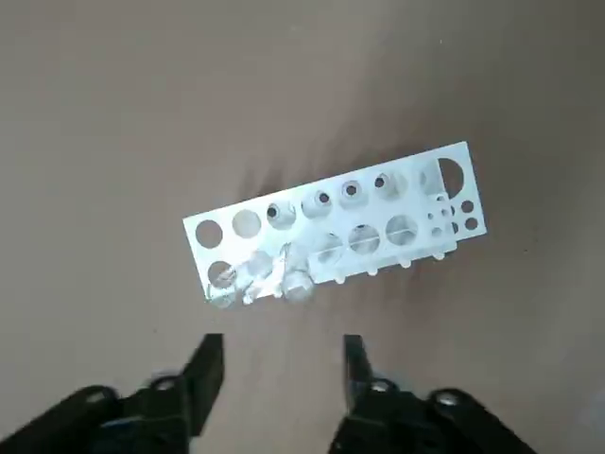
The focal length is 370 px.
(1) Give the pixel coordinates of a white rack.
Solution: (330, 228)
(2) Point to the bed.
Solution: This image doesn't seem to have a bed in it.
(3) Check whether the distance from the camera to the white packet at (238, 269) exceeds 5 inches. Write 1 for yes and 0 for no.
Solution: I can't find the white packet in this picture.
